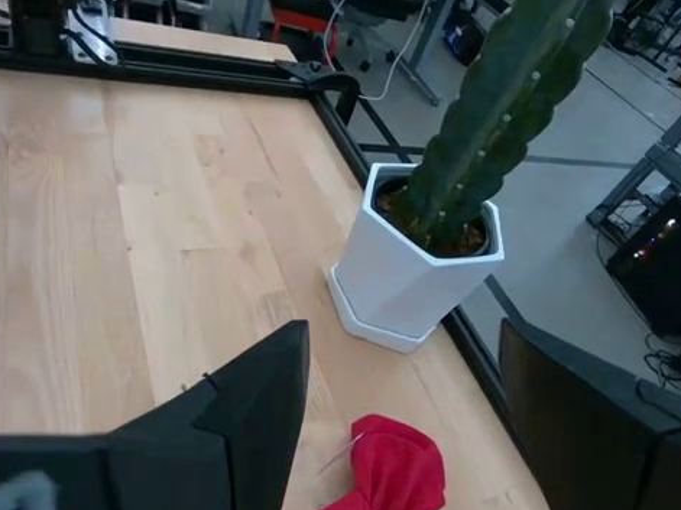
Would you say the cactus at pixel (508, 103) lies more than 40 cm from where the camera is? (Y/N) N
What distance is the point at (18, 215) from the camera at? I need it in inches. Approximately 17.1 in
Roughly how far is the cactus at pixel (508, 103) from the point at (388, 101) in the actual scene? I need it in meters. Approximately 2.821 m
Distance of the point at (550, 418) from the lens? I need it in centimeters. Approximately 8.0 cm
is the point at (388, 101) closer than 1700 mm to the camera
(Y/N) N
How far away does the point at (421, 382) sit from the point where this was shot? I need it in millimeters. Approximately 449 mm
